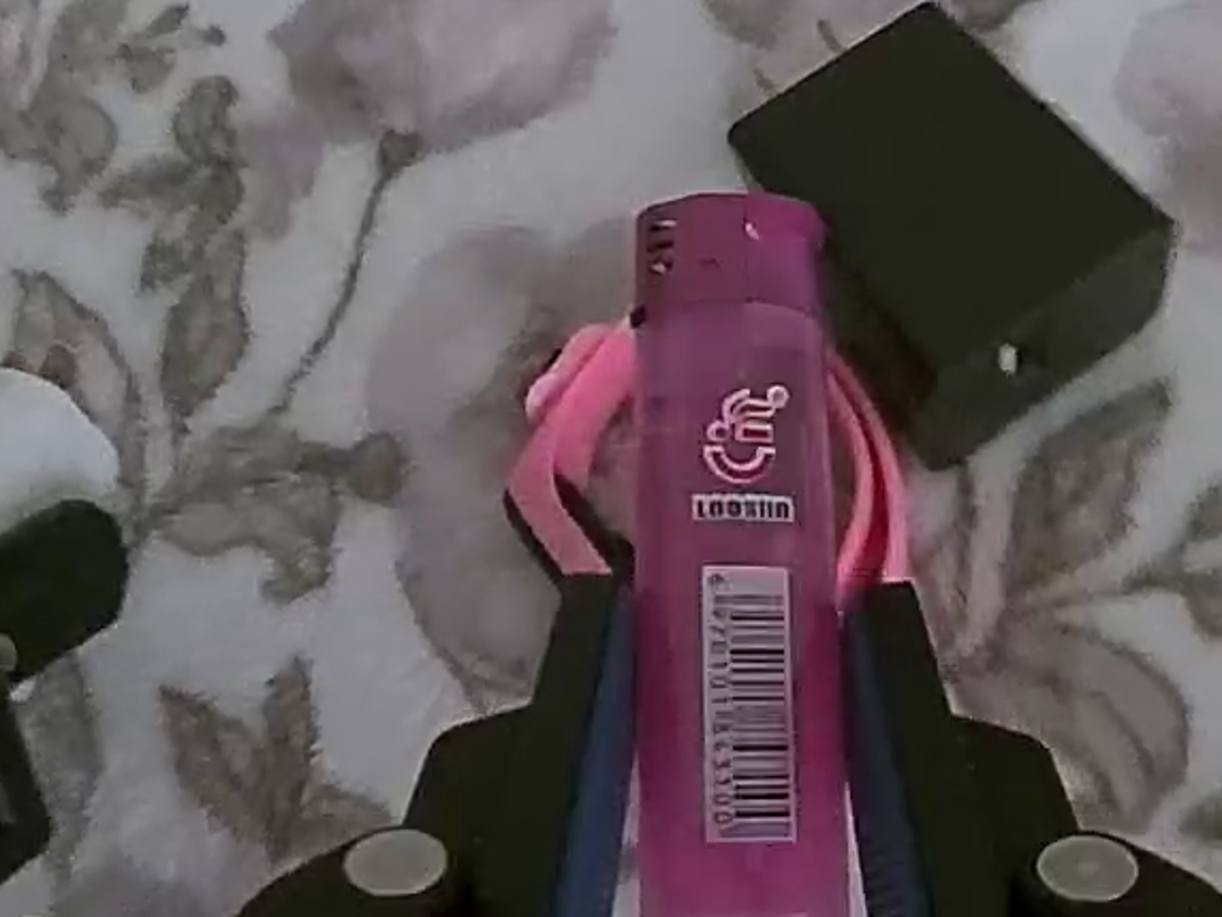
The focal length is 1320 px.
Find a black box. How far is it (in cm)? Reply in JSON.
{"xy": [990, 255], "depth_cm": 16.6}
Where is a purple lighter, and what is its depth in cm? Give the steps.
Location: (727, 505)
Opposite edges: (632, 585), (833, 578)
Apparent size = √((833 − 632)² + (585 − 578)²) = 201 px
Physical size ≈ 1.8 cm
Depth = focal length × physical size ÷ apparent size = 1320 × 1.8 ÷ 201 = 11.8 cm
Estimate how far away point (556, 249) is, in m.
0.212
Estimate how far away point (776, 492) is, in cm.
11.8
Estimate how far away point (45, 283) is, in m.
0.231
